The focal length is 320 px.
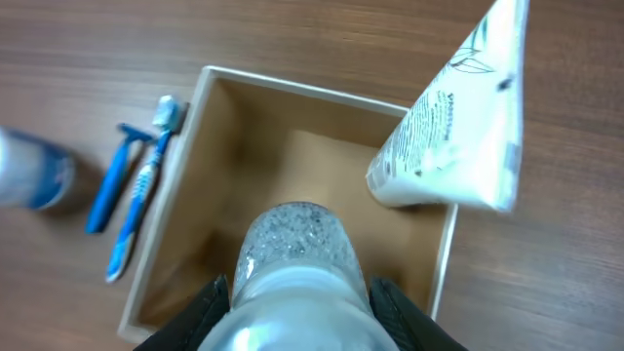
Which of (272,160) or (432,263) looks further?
(272,160)

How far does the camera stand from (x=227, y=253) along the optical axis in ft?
0.983

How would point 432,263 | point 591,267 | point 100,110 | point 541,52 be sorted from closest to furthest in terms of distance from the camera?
point 432,263 < point 591,267 < point 541,52 < point 100,110

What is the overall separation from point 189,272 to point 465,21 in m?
0.356

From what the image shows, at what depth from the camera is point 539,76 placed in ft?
1.003

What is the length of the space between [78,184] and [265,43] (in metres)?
0.245

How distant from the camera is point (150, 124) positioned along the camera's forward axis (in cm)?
33.0

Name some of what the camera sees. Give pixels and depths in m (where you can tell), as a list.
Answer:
- clear bottle (292,254)
- white tube (458,136): 0.107 m

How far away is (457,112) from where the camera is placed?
109 millimetres

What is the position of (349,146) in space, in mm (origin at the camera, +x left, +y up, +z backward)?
(-39, 27, -306)

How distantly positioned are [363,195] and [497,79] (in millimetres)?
211

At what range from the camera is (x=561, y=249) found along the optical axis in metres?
0.279

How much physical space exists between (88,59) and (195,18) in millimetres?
129

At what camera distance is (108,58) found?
1.138 ft

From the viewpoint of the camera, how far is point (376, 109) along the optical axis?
21.1 cm

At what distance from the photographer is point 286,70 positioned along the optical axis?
327mm

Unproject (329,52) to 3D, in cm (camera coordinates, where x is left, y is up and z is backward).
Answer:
(-2.1, 12.7, -32.7)

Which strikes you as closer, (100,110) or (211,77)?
(211,77)
